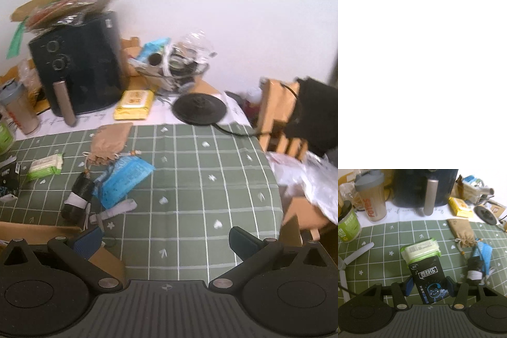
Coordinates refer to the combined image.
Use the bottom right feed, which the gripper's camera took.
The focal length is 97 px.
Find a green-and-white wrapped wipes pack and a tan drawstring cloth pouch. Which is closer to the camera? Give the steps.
Green-and-white wrapped wipes pack: at (420, 250), depth ≈ 25.9 cm
Tan drawstring cloth pouch: at (461, 231), depth ≈ 31.8 cm
Comparison: 25.9 < 31.8
Answer: green-and-white wrapped wipes pack
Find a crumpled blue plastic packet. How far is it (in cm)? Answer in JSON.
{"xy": [484, 253], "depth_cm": 30.5}
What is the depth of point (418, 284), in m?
0.133
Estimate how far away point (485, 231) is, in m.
0.387
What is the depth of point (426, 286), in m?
0.134
